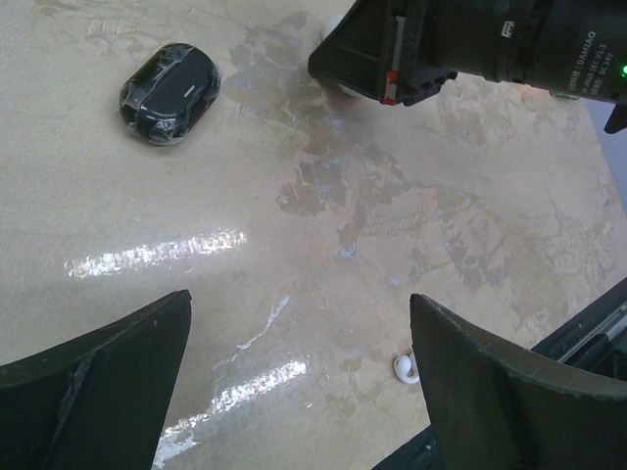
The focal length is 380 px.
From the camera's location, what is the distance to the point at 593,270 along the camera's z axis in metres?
0.49

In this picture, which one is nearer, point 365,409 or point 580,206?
point 365,409

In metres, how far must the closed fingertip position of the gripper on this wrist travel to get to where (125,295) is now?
0.10

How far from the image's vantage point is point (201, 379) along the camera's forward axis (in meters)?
0.20

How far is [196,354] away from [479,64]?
0.717 feet

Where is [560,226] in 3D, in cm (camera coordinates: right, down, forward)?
(29.5, -1.4, 46.3)

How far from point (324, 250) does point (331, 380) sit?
8.6 centimetres

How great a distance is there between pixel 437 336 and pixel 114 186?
0.18 meters

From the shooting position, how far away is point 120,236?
19.7 cm

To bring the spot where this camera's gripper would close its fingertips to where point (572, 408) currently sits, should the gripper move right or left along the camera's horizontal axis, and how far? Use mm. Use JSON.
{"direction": "right", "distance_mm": 45}

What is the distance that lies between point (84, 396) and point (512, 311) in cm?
37.7

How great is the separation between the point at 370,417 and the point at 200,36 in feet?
0.91

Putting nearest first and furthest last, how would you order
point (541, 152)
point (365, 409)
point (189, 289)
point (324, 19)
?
point (189, 289), point (365, 409), point (324, 19), point (541, 152)

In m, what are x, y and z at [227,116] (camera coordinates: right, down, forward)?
(-0.060, -0.079, 0.248)

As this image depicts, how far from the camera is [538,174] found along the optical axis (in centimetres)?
46.2

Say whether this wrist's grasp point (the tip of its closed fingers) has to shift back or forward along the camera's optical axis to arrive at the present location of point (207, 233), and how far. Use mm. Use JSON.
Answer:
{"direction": "forward", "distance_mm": 75}

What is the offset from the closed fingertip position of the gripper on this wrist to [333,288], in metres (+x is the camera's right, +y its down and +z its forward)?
(0.018, 0.010, 0.114)

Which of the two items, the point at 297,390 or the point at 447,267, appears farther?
the point at 447,267

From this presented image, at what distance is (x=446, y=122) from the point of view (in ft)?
1.25

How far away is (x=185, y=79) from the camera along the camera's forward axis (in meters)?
0.21

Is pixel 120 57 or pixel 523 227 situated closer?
pixel 120 57

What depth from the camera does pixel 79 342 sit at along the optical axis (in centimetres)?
9.2

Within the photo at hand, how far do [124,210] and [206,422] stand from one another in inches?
4.73

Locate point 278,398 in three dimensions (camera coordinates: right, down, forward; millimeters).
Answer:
(-24, 94, 224)

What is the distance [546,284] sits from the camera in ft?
1.36

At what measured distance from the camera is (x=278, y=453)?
0.710 ft

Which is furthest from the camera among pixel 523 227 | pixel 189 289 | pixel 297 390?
pixel 523 227
